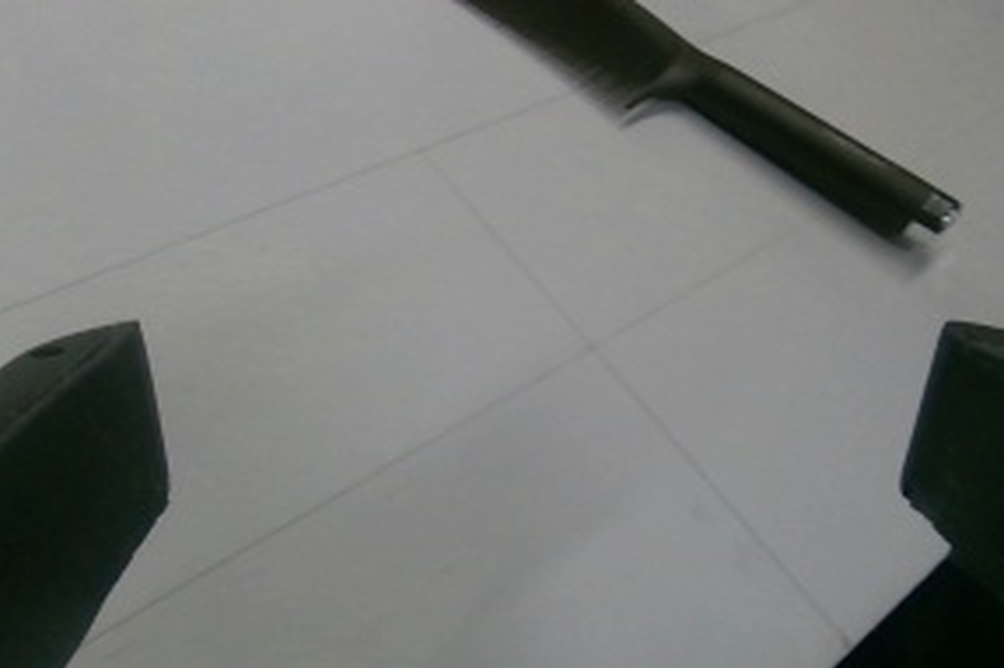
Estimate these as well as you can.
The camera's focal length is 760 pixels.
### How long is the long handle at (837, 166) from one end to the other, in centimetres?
approx. 10.8 centimetres

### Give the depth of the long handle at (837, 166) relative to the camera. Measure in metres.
approx. 0.263 metres

